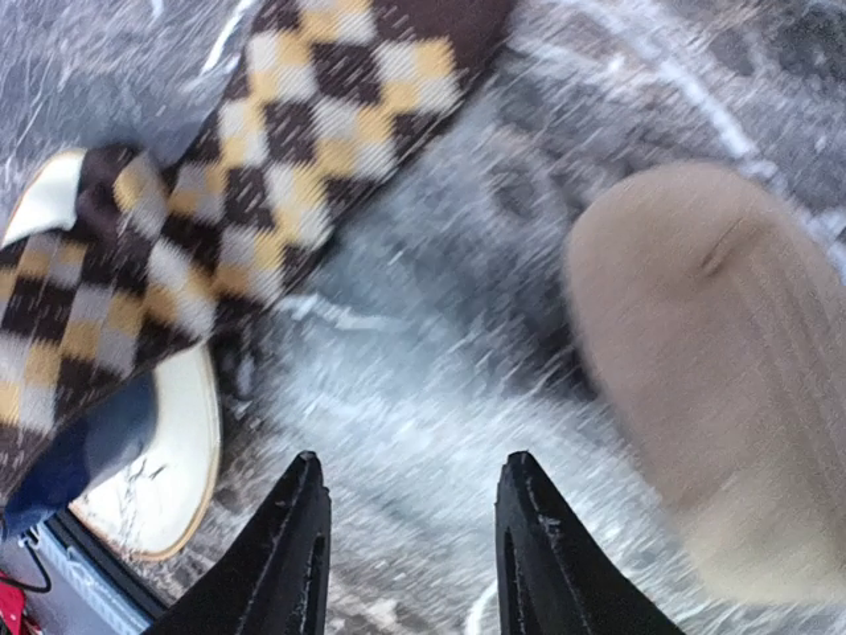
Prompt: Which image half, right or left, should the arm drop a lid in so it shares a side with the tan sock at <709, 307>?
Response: right

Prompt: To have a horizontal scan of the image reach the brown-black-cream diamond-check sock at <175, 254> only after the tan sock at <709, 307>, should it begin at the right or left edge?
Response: right

